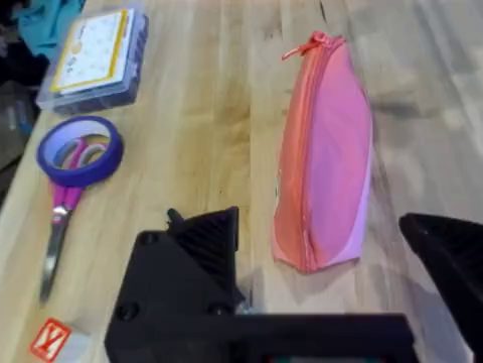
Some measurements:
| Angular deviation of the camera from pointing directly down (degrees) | 35 |
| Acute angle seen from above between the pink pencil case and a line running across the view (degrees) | 80 |
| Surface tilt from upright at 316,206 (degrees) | 24 |
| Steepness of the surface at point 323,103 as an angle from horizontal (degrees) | 50 |
